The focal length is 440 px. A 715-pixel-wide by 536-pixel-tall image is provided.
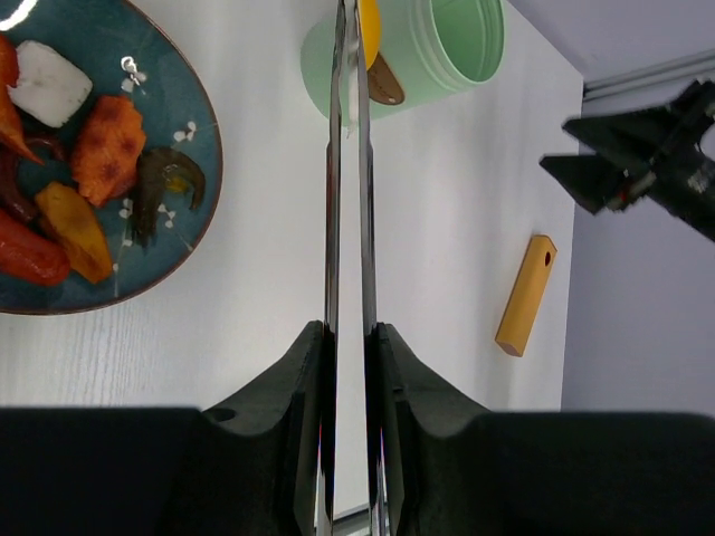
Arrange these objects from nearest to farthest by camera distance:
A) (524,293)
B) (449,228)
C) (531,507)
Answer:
(531,507) < (449,228) < (524,293)

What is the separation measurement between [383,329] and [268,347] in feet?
0.96

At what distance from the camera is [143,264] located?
30.6 centimetres

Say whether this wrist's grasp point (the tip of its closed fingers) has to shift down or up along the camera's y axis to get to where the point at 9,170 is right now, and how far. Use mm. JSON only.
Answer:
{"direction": "up", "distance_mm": 79}

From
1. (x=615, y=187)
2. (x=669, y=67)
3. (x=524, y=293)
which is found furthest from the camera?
(x=669, y=67)

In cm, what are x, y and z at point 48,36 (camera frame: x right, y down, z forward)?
(-19.4, -14.8, 27.0)

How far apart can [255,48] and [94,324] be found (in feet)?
0.87

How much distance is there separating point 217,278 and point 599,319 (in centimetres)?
79.0

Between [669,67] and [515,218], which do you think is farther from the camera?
[669,67]

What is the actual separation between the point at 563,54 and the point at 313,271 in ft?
2.25

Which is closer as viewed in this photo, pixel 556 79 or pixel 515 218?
pixel 515 218

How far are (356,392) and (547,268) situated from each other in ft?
1.38

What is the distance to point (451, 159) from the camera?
577 millimetres

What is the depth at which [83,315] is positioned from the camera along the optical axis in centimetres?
30.1

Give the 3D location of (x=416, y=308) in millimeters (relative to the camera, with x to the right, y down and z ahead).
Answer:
(70, 45, 539)

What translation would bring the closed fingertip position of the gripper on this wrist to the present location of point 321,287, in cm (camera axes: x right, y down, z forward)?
(-3.6, -0.4, 29.1)

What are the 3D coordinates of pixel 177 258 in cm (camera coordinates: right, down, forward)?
(-13.2, -1.0, 31.5)

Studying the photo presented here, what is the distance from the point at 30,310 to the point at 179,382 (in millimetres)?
123

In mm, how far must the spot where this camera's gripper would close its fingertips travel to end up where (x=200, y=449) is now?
113

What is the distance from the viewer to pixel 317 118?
1.409 feet

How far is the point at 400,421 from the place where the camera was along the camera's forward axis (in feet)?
0.23

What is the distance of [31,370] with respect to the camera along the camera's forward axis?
0.28 metres

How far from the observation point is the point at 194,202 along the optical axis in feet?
1.07

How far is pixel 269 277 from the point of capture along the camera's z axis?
1.315ft

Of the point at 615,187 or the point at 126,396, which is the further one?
the point at 615,187

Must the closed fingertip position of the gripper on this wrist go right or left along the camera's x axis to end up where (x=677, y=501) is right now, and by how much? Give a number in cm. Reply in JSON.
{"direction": "right", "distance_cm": 2.4}

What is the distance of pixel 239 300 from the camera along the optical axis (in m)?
0.38
